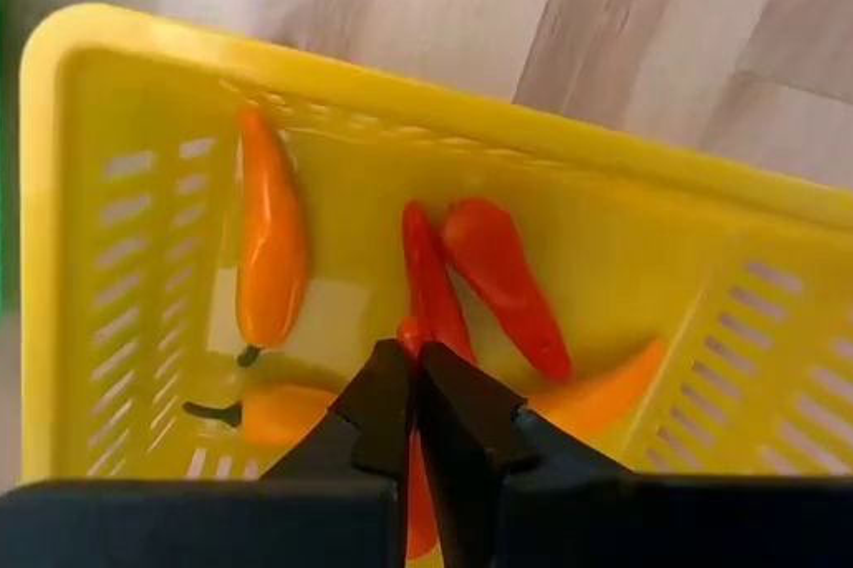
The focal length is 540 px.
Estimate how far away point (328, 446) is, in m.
0.063
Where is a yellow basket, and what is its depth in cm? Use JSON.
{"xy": [703, 252], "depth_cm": 13.2}
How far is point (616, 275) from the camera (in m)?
0.134
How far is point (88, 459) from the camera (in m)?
0.093
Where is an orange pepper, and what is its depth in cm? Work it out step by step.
Position in the image: (272, 275)
Edges: (271, 347), (273, 133)
Size in the image = √((273 − 271)² + (347 − 133)²) = 214 px
Actual size ≈ 4.9 cm
Distance = focal length × actual size / size in the image = 540 × 4.9 / 214 = 12.4 cm
